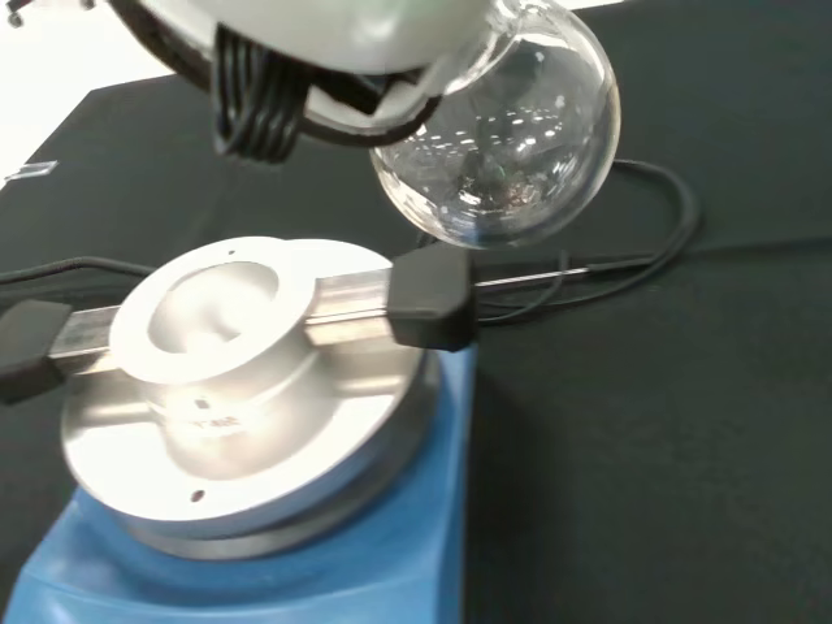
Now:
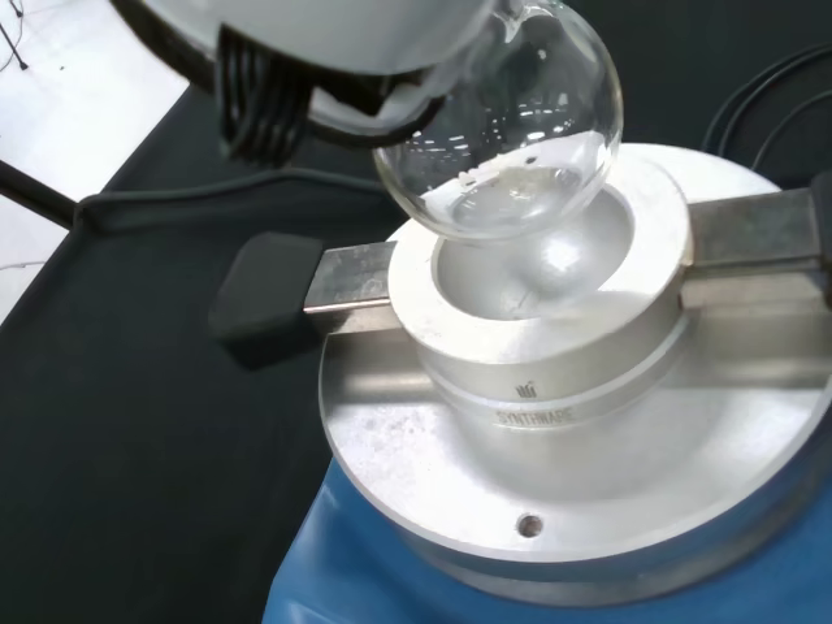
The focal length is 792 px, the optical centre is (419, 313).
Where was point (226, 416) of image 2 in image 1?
[6, 467]
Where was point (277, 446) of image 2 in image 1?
[49, 489]
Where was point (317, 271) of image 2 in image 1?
[63, 327]
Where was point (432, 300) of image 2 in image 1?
[142, 343]
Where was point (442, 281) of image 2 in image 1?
[153, 330]
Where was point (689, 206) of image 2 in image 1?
[318, 279]
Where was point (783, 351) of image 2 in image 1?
[377, 372]
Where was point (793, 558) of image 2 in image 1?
[387, 511]
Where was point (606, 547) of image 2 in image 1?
[245, 502]
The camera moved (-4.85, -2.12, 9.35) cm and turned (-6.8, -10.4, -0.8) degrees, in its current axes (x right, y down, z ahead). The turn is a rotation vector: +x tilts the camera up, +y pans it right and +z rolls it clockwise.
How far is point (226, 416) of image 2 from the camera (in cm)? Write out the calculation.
In image 1: (6, 467)
Lens distortion: small
Without the rotation = (6, 467) rotated by (6.8, 10.4, 0.8) degrees = (178, 359)
Parallax in y = 359 - 416 = -57 px
Pixels from centre = 359 - 313 = 46 px
Depth = (focal length * move down - pixels from centre * move ahead) / parallax = (792 * (-2.12) - 46 * 9.35) / (-57) = (-1679.04 - 430.1) / (-57) = -2109.14 / (-57) = 37.0 cm
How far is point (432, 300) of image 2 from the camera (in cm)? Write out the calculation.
In image 1: (142, 343)
Lens distortion: small
Without the rotation = (142, 343) rotated by (6.8, 10.4, 0.8) degrees = (295, 247)
Parallax in x = 295 - 432 = -137 px
Pixels from centre = 295 - 419 = -124 px
Depth = (focal length * move right - pixels from centre * move ahead) / parallax = (792 * (-4.85) - (-124) * 9.35) / (-137) = (-3841.2 - (-1159.4)) / (-137) = -2681.8 / (-137) = 19.6 cm
